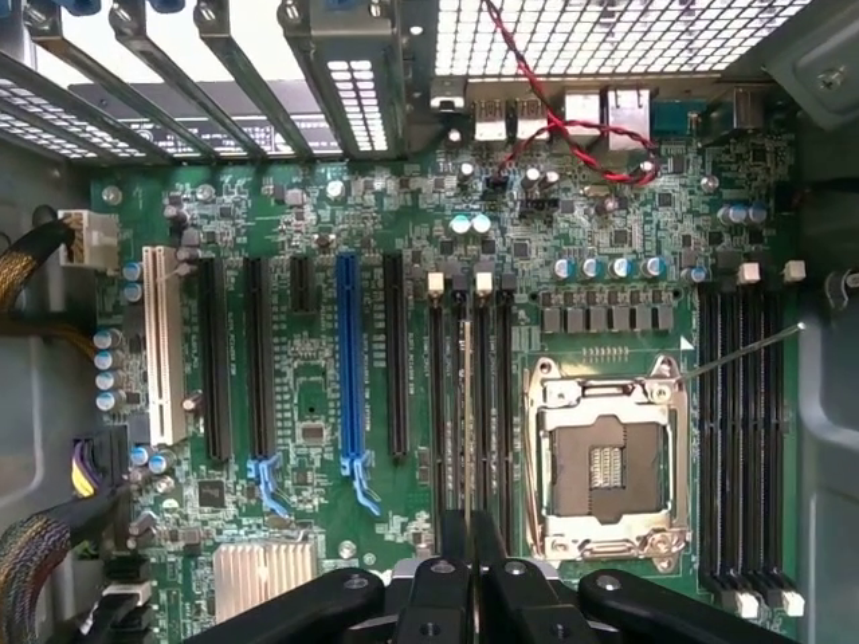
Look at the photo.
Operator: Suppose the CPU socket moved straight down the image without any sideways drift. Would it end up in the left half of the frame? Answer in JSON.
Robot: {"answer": "no"}
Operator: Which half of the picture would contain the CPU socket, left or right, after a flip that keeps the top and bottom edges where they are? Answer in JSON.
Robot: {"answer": "left"}
